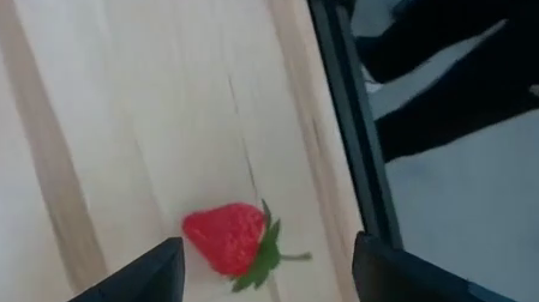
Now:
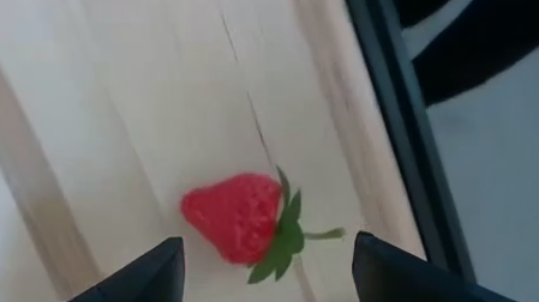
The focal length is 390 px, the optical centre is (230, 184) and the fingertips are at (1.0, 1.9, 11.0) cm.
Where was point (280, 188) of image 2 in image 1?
[263, 217]
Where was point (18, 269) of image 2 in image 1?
[43, 268]
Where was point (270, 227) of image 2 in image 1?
[254, 246]
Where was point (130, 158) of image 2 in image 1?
[143, 182]
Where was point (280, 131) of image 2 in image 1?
[267, 172]
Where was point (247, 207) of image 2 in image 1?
[238, 229]
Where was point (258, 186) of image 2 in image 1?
[248, 213]
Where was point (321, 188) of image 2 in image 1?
[296, 221]
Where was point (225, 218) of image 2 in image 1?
[218, 236]
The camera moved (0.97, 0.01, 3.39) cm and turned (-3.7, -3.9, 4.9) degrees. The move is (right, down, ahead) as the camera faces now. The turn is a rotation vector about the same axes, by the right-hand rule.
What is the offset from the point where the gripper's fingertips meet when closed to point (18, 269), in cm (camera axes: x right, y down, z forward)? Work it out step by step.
Same point in image 1: (43, 268)
Lens distortion: small
Corrected for the turn = (43, 268) rotated by (3.7, 3.9, -4.9) degrees = (83, 254)
Disparity in x = 83 − 18 = 65 px
Pixels from centre = 83 − 230 = -147 px
Depth = (focal length × move right − pixels from centre × move ahead) ÷ disparity = (390 × 0.97 − (-147) × 3.39) ÷ 65 = (378.3 − (-498.33)) ÷ 65 = 876.63 ÷ 65 = 13.5 cm
Right of the camera = (x − centre x) × depth ÷ focal length = (18 − 230) × 13.5 ÷ 390 = -7.3 cm
Down from the camera = (y − centre y) × depth ÷ focal length = (269 − 184) × 13.5 ÷ 390 = 2.9 cm
From the fingertips = (right, down, depth) − fingertips = (-7.3, 2.9, 13.5) − (1.0, 1.9, 11.0) = (-8.3, 1.0, 2.5) cm
Between the fingers? no
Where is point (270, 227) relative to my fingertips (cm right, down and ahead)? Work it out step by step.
Same point in image 1: (254, 246)
Lens distortion: small
Corrected for the turn = (254, 246) rotated by (3.7, 3.9, -4.9) degrees = (285, 217)
Disparity in x = 285 − 270 = 15 px
Pixels from centre = 285 − 230 = 55 px
Depth = (focal length × move right − pixels from centre × move ahead) ÷ disparity = (390 × 0.97 − 55 × 3.39) ÷ 15 = (378.3 − 186.45) ÷ 15 = 191.85 ÷ 15 = 12.8 cm
Right of the camera = (x − centre x) × depth ÷ focal length = (270 − 230) × 12.8 ÷ 390 = 1.3 cm
Down from the camera = (y − centre y) × depth ÷ focal length = (227 − 184) × 12.8 ÷ 390 = 1.4 cm
From the fingertips = (right, down, depth) − fingertips = (1.3, 1.4, 12.8) − (1.0, 1.9, 11.0) = (0.3, -0.5, 1.8) cm
Between the fingers? no
